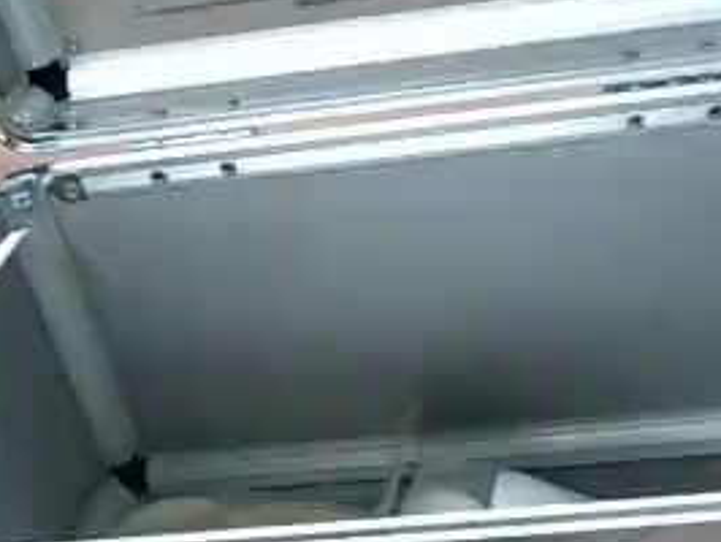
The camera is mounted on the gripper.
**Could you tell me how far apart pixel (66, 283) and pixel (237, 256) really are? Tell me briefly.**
Approximately 2.0 in.

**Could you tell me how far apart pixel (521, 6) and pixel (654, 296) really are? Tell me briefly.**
Approximately 3.6 in.

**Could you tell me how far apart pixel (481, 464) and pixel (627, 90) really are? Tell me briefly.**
Approximately 4.8 in.

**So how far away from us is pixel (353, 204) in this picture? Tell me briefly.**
11.6 in.

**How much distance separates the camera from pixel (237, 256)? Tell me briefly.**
Estimated at 12.1 in.

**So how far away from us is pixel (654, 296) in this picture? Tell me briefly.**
The depth is 11.7 in.

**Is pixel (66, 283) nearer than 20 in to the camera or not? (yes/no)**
yes

